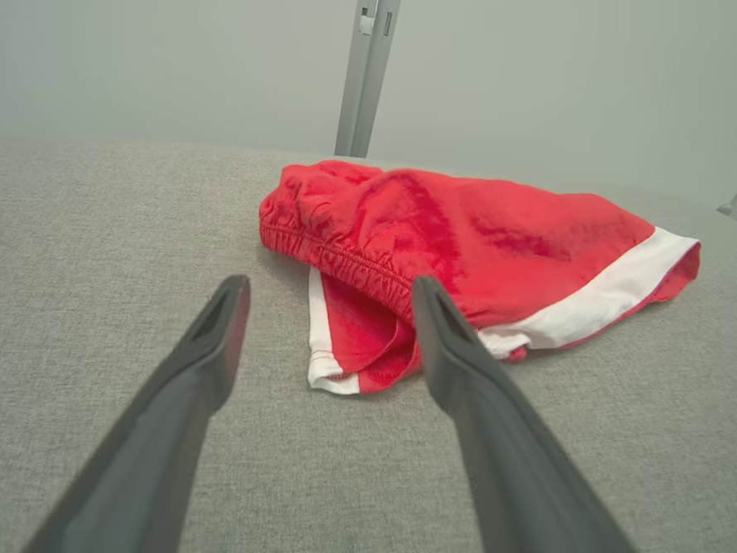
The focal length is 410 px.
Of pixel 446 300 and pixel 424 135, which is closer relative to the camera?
pixel 446 300

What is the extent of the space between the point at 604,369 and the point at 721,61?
0.938 metres

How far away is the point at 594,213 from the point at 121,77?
0.710m

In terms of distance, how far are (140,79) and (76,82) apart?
4.21 inches

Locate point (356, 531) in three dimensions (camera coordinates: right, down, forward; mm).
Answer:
(-5, 105, 168)

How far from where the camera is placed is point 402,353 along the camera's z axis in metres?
0.221

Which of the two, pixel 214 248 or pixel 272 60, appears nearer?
pixel 214 248

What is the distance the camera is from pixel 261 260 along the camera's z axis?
10.63 inches

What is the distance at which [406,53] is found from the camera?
718 millimetres

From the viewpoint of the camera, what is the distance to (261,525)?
0.160 m

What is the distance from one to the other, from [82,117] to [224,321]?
0.780 m

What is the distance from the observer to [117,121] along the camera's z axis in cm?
65.9

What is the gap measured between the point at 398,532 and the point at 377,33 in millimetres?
732

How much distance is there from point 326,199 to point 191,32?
22.59 inches

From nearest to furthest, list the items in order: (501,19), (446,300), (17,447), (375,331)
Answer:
(446,300), (17,447), (375,331), (501,19)

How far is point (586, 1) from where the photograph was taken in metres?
0.725

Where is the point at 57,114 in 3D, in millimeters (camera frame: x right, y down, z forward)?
(-536, -281, 627)

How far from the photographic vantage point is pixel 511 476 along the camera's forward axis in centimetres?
6.5

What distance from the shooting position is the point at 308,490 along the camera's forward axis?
0.173 meters

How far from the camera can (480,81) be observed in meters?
0.775

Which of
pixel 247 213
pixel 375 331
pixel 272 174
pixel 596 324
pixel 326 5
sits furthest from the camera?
pixel 326 5

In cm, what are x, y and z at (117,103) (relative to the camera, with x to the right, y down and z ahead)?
(-42.9, -29.9, 64.1)

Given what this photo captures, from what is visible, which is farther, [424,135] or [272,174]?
[424,135]
